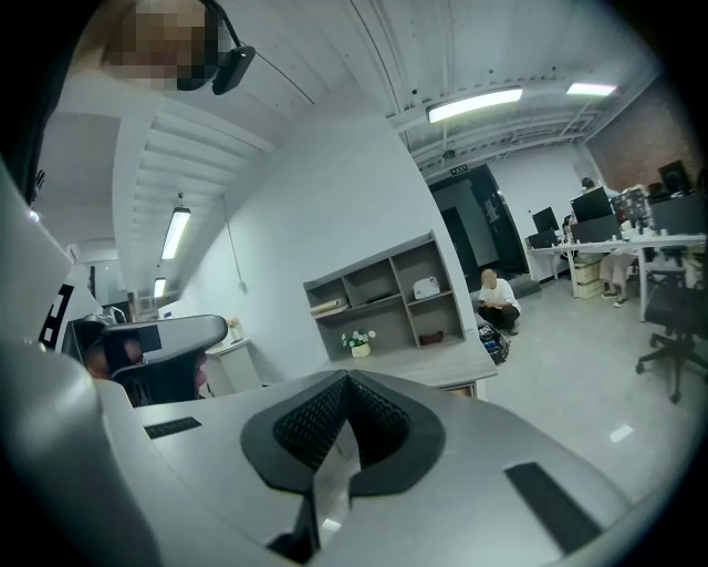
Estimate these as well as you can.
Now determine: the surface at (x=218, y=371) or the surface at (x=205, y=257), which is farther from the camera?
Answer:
The surface at (x=205, y=257)
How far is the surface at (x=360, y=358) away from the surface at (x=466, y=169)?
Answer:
3.16 m
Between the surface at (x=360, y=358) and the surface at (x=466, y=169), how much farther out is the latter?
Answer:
1.04 m
